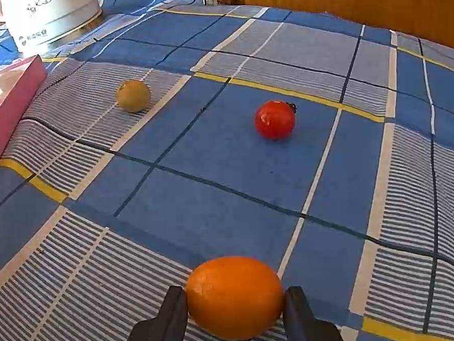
> Exceeds 1 centimetre in width: the red tomato located at [273, 117]?
yes
> The red tomato located at [273, 117] to the blue checked cloth located at [442, 213], how far? Don't use digits.
twelve centimetres
> Estimate the camera's range to the blue checked cloth located at [442, 213]. Don't use digits.
sixteen centimetres
> camera to the red tomato located at [273, 117] distance pls
Don't use digits.
nineteen centimetres
